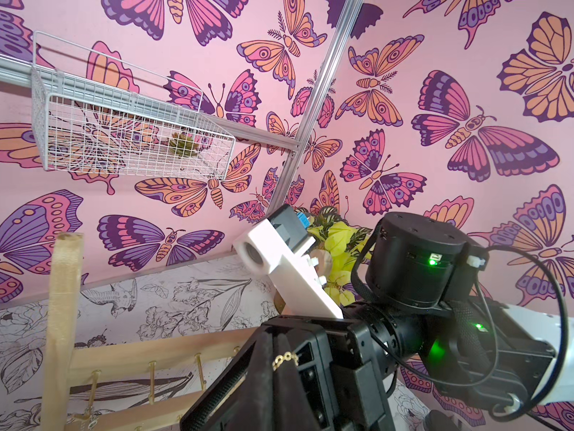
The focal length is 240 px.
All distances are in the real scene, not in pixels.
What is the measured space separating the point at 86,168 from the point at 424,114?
2.551ft

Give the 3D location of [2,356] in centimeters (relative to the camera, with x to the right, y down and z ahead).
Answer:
(-45.8, 21.2, 36.3)

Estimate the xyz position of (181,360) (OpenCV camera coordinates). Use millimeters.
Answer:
(-97, 124, 219)

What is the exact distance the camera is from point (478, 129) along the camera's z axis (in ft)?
1.875

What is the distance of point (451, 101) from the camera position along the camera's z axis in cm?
59.8

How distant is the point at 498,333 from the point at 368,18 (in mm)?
799

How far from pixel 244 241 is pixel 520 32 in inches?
28.52

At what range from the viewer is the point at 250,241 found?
162mm

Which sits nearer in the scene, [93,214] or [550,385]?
[550,385]

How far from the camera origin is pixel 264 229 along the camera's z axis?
16.1 cm

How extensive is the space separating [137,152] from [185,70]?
0.623 ft

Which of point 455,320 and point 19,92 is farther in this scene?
point 19,92

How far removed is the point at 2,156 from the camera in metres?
0.358

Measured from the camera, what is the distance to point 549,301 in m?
0.519

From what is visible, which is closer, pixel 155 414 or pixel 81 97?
pixel 155 414

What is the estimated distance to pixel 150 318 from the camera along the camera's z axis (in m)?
0.522

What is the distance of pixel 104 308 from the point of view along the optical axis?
1.631 feet
